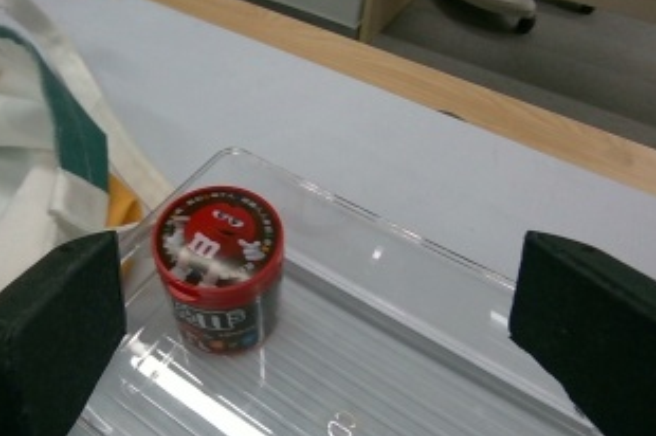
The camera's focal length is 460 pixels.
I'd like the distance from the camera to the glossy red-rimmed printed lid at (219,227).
8.8 in

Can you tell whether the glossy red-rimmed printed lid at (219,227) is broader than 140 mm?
no

